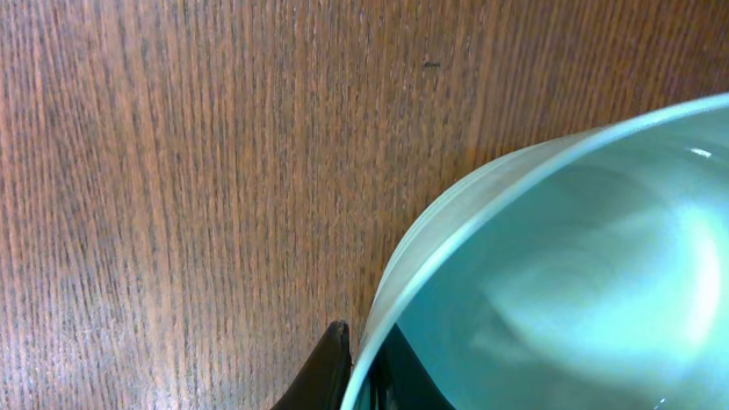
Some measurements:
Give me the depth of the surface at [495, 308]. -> 0.106 metres.
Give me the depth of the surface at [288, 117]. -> 0.092 metres.
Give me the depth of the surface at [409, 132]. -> 0.094 metres.
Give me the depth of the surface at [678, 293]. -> 0.108 metres.
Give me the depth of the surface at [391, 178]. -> 0.097 metres.
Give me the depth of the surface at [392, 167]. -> 0.096 metres.
